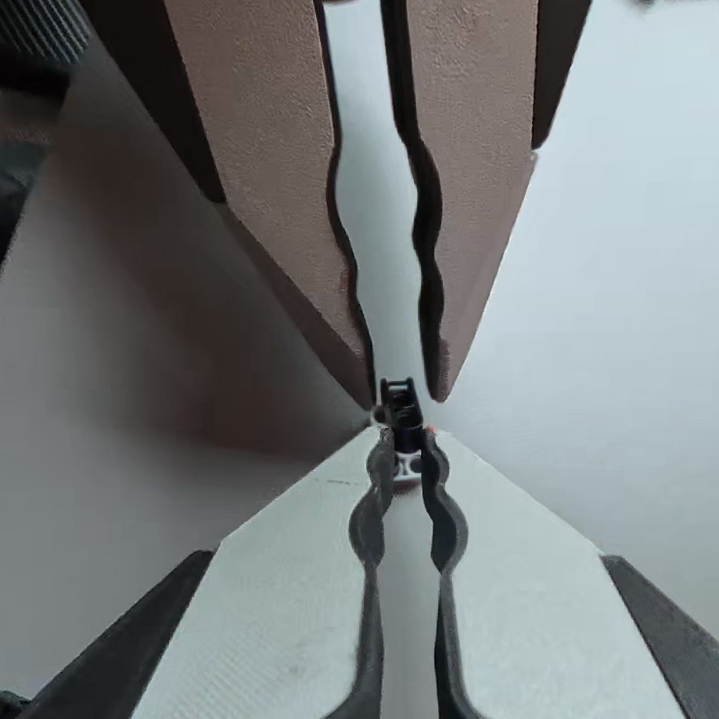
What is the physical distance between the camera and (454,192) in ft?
0.46

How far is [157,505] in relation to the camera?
17.8 cm

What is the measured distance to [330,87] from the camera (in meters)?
0.13

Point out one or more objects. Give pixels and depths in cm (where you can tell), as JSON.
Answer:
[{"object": "pin", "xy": [400, 404], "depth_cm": 15.1}, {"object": "grey connector", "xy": [403, 469]}]

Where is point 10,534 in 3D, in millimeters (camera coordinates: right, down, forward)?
(-95, 51, 175)

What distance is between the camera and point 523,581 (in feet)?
0.28

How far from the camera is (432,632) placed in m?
0.16

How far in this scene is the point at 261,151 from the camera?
133mm

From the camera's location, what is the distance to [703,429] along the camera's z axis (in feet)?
0.62

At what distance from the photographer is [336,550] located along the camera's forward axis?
0.304 ft
